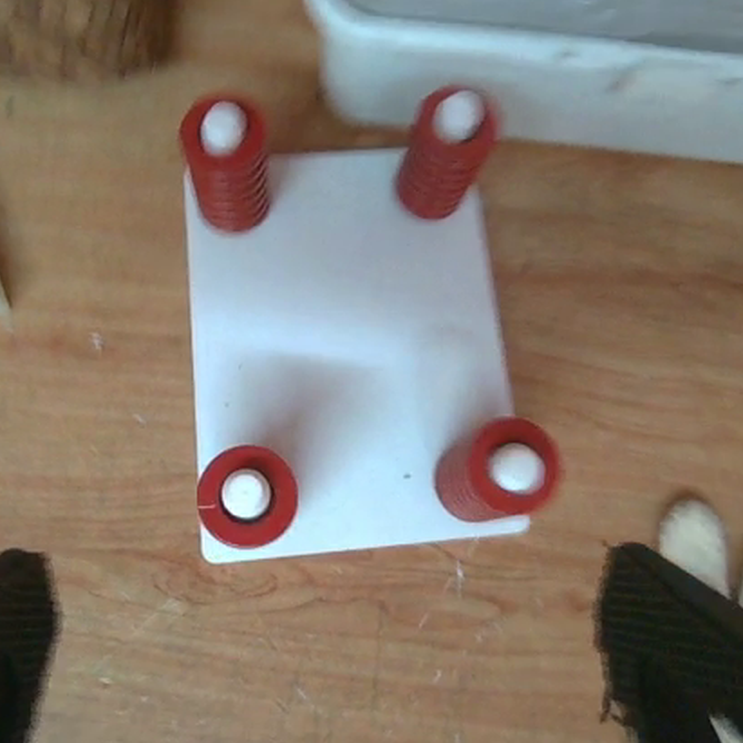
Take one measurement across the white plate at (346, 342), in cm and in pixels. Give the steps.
Physical span ≈ 15.8 cm
Edges: (326, 154), (365, 546)
Span in the image = sqrt((365 - 326)^2 + (546 - 154)^2) = 394 px
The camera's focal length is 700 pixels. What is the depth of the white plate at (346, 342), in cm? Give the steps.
Distance from the camera = focal length * physical span / span in the image = 700 * 15.8 / 394 = 28.1 cm
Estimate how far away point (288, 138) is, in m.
0.314
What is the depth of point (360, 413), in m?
0.266
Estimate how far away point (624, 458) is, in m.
0.281
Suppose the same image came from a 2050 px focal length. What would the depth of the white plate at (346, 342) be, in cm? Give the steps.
Distance from the camera = focal length * physical span / span in the image = 2050 * 15.8 / 394 = 82.2 cm
